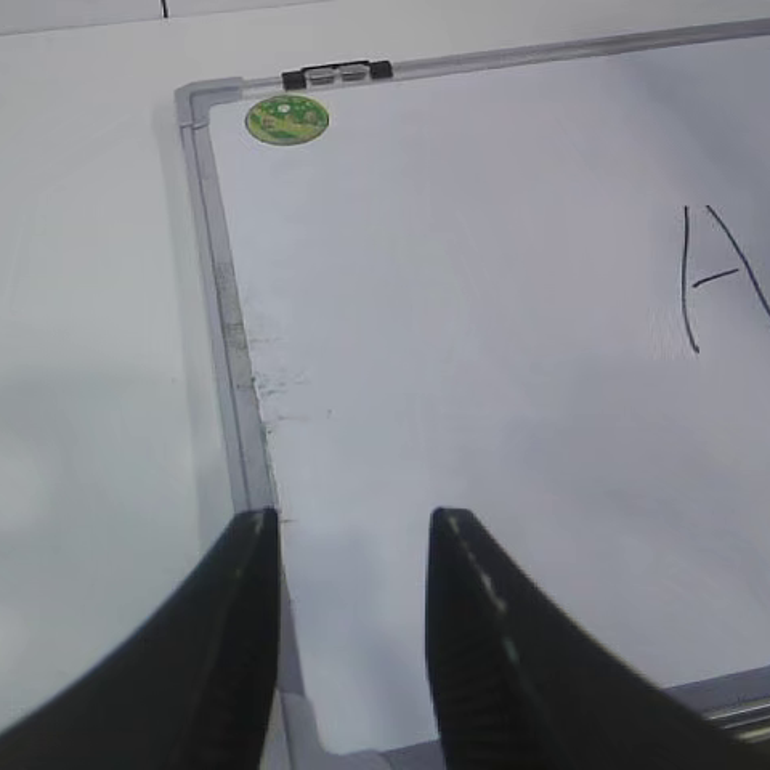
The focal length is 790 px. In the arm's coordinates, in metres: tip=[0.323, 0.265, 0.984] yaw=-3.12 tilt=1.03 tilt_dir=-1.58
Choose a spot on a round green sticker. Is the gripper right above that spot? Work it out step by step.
Round green sticker: pixel (286, 117)
Spot straight below the gripper: below the image
Error right in the image ≈ -0.031 m
Error up in the image ≈ 0.401 m
Image right, in the arm's axes = (cos(yaw), sin(yaw)) = (cos(-3.12), sin(-3.12)) = (-1.000, -0.022)
Image up, in the arm's axes = (-sin(yaw), cos(yaw)) = (0.022, -1.000)
Move = error right × image right + error up × image up = -0.031 × (-1.000, -0.022) + 0.401 × (0.022, -1.000) = (0.040, -0.400) m
Goal = tip + move = (0.323, 0.265) + (0.040, -0.400) = (0.363, -0.135) m
Distance to move = √(0.040² + (-0.400)²) = 0.402 m
Lined up (within 0.02 m)? 0.402 ≥ 0.02, so no
